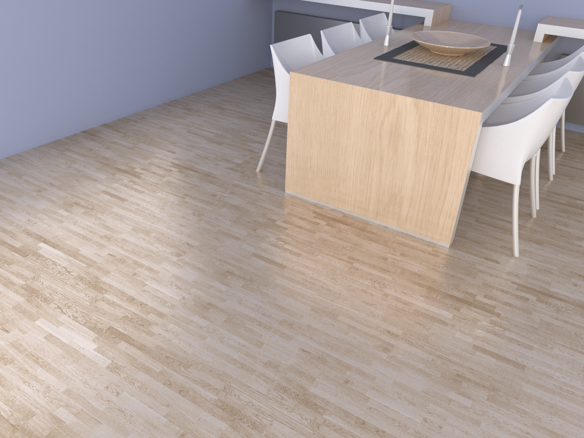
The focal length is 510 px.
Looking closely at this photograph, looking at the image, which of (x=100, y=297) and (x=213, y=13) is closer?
(x=100, y=297)

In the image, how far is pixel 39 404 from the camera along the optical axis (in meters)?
1.68

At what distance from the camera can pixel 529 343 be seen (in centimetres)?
202

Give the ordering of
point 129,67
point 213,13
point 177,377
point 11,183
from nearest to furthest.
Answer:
point 177,377
point 11,183
point 129,67
point 213,13

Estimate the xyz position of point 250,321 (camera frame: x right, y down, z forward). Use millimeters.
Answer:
(-170, 418, 2056)

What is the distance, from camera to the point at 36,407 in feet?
5.46

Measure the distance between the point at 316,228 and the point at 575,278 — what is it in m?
1.27

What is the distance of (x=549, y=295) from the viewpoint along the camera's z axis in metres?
2.29

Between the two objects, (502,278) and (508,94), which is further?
(508,94)

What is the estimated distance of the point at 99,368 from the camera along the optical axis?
182 centimetres

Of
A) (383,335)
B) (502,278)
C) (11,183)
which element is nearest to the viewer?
(383,335)

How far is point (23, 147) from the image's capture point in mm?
3356

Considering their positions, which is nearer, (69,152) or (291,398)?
(291,398)

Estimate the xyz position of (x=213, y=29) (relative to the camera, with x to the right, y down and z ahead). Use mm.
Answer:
(-710, -1698, 4543)

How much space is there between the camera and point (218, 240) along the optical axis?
8.38 feet

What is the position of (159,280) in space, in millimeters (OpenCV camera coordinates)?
(-593, 274, 2262)

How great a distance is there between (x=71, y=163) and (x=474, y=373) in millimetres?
2662

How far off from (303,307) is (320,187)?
3.00 feet

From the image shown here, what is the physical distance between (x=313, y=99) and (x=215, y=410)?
1635mm

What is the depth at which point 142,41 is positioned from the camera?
3917mm

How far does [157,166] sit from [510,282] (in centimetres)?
218

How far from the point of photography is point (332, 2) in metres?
4.34

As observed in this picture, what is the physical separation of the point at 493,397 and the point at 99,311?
5.07ft
